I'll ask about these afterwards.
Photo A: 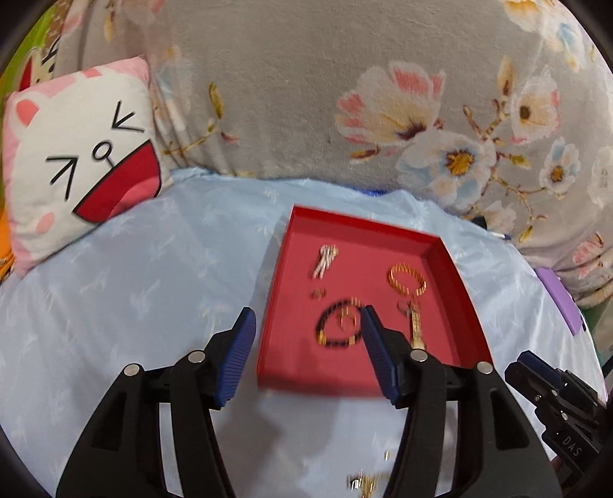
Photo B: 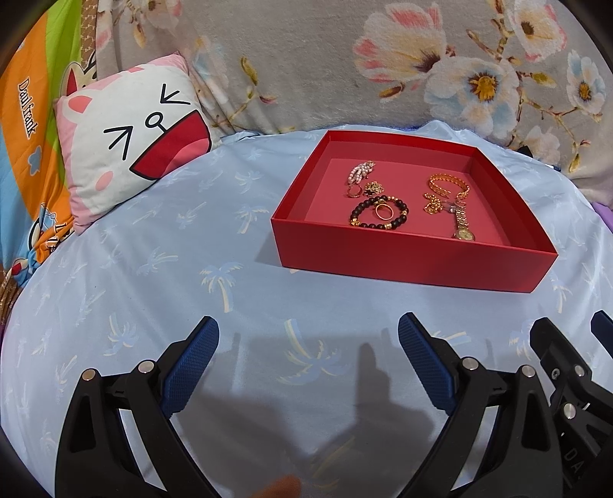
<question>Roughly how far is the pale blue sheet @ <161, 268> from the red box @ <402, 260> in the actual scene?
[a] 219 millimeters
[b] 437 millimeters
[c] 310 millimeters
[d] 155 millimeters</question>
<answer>[a] 219 millimeters</answer>
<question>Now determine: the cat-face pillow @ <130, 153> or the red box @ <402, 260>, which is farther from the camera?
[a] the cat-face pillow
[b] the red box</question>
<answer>[a] the cat-face pillow</answer>
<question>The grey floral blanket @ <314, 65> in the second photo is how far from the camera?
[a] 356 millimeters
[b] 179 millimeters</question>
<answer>[a] 356 millimeters</answer>
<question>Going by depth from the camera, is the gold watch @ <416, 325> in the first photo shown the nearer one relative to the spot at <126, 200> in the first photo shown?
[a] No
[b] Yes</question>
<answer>[b] Yes</answer>
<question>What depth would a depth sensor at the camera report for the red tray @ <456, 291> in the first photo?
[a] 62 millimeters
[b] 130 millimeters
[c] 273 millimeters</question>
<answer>[c] 273 millimeters</answer>
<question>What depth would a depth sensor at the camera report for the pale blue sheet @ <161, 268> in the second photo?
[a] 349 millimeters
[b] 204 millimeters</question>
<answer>[b] 204 millimeters</answer>
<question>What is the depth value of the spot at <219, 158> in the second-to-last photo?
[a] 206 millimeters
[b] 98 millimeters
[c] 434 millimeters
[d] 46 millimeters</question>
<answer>[c] 434 millimeters</answer>
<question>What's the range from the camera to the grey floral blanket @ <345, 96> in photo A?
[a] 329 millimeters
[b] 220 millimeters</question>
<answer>[a] 329 millimeters</answer>
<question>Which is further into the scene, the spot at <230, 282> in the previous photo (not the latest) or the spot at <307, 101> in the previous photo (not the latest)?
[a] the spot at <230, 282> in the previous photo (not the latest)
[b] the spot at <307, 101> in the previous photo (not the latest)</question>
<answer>[b] the spot at <307, 101> in the previous photo (not the latest)</answer>
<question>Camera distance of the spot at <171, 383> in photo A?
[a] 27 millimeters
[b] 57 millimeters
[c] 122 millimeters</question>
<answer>[b] 57 millimeters</answer>
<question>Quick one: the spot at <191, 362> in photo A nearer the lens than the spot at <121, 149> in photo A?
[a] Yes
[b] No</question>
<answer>[a] Yes</answer>
